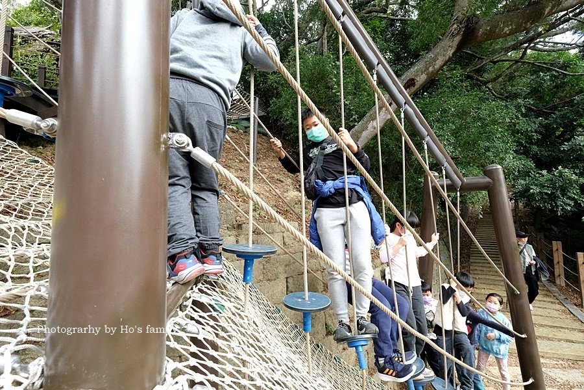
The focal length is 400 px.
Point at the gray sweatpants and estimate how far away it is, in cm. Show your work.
Position in the image: (191, 173)
Edges: (192, 246), (196, 83)
Size in the image = √((196 − 192)² + (246 − 83)²) = 163 px
True size ≈ 73.4 cm
Distance from the camera = focal length × true size ÷ size in the image = 400 × 73.4 ÷ 163 = 180.1 cm
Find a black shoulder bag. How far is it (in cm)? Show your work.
Position in the image: (315, 171)
Edges: (307, 197), (326, 137)
Size in the image = √((326 − 307)² + (197 − 137)²) = 63 px
True size ≈ 40.5 cm
Distance from the camera = focal length × true size ÷ size in the image = 400 × 40.5 ÷ 63 = 257.1 cm
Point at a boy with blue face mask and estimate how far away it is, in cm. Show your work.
Position in the image: (336, 218)
Edges: (307, 108), (363, 333)
Size in the image = √((363 − 307)² + (333 − 108)²) = 232 px
True size ≈ 141.2 cm
Distance from the camera = focal length × true size ÷ size in the image = 400 × 141.2 ÷ 232 = 243.4 cm
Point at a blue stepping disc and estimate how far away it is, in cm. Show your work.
Position in the image: (249, 249)
Edges: (222, 249), (277, 251)
Size in the image = √((277 − 222)² + (251 − 249)²) = 55 px
True size ≈ 26.3 cm
Distance from the camera = focal length × true size ÷ size in the image = 400 × 26.3 ÷ 55 = 191.3 cm
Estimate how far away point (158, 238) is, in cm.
96.0
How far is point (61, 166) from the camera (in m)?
0.905
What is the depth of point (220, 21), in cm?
198.8
